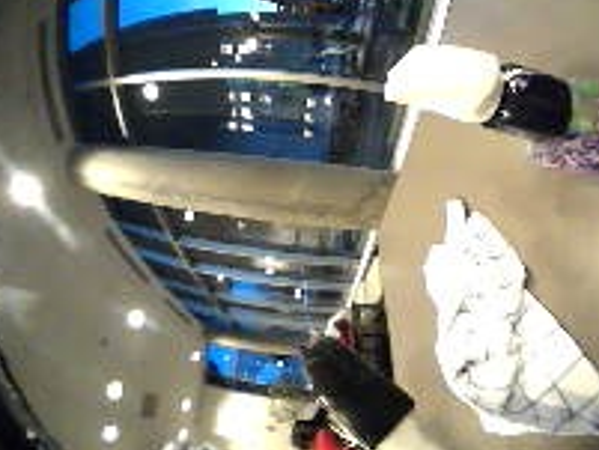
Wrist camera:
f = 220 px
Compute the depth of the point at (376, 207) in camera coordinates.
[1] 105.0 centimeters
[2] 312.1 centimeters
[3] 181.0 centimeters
[3]

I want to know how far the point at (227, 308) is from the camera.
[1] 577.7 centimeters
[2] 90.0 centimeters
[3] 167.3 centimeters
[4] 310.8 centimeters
[1]

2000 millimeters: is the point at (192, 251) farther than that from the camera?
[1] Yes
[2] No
[1]

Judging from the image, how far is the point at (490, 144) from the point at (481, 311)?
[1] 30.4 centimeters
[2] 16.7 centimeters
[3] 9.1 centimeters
[1]

